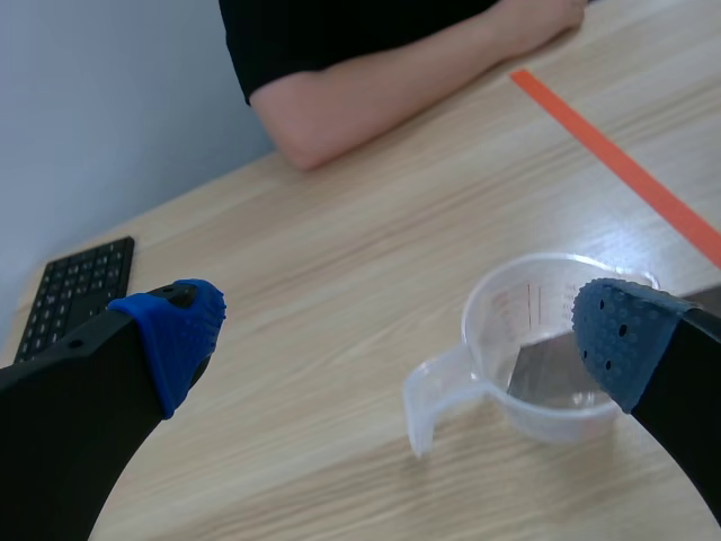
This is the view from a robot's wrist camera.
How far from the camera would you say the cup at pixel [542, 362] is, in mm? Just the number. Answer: 294
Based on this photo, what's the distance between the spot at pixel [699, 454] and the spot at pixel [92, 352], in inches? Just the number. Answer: 4.2
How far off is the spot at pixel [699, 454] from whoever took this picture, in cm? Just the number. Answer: 7.8
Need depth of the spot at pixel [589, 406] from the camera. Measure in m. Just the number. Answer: 0.274
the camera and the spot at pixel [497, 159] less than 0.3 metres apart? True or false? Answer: False
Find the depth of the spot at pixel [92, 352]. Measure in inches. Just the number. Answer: 2.8
